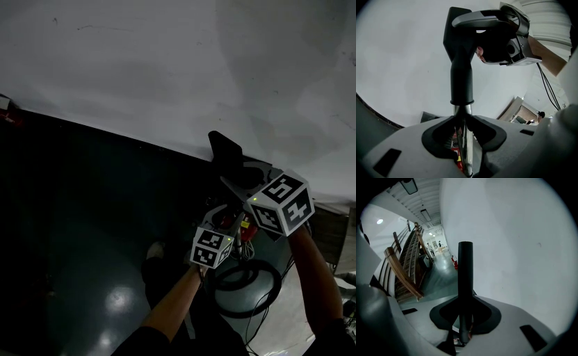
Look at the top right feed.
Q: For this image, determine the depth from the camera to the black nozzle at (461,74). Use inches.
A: The camera is 3.5 in from the black nozzle at (461,74).
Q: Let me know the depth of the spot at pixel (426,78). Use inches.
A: Around 10.1 in.
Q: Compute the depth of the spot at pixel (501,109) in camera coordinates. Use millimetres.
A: The camera is 777 mm from the spot at pixel (501,109).
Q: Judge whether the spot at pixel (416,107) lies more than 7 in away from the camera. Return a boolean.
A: True
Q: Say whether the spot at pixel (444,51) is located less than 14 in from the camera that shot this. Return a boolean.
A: True
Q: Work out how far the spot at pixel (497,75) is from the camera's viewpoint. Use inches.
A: Close to 17.5 in.
